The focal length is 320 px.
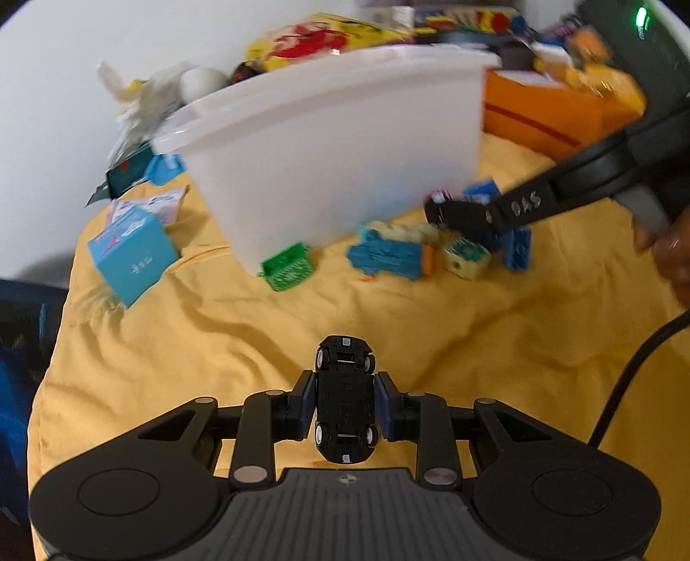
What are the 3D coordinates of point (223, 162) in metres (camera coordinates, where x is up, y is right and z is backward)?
(0.093, -0.078, -0.181)

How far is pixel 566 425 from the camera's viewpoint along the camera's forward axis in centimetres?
13.2

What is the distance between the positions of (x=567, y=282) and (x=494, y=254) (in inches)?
2.35

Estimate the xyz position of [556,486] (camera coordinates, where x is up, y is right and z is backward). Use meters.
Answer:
(-0.037, 0.044, -0.048)

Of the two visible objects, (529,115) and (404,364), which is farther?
(529,115)

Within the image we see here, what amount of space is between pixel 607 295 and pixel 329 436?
0.21 meters

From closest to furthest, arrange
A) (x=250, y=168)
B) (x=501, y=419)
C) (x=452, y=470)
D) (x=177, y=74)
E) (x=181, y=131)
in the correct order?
(x=452, y=470) → (x=501, y=419) → (x=181, y=131) → (x=250, y=168) → (x=177, y=74)

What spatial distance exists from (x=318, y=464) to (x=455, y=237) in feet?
0.61

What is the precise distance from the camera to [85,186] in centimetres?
54.2

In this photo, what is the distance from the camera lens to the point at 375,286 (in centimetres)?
22.8

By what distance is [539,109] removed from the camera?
0.904ft

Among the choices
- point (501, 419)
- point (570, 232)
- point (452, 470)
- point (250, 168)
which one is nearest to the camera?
point (452, 470)

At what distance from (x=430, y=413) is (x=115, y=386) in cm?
23.6

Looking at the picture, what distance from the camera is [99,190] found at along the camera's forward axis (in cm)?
45.5

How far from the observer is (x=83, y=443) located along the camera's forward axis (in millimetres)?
171

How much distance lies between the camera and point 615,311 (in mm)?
164

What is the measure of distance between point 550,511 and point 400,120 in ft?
0.78

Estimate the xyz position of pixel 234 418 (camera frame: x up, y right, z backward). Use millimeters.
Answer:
(-35, -35, -93)

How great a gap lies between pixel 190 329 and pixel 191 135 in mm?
137

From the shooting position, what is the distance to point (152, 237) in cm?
27.2

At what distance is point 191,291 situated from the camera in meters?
0.26

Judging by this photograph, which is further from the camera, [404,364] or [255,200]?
[255,200]

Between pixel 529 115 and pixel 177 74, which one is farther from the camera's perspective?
pixel 177 74
